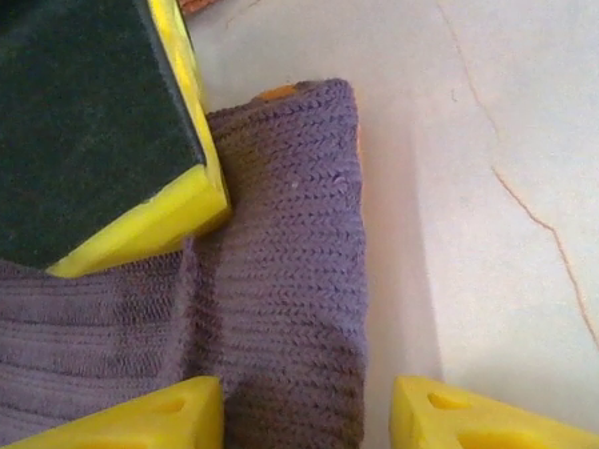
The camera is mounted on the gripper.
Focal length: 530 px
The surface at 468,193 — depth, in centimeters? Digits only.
11.0

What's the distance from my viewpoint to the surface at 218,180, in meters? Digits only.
0.102

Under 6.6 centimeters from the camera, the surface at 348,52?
no

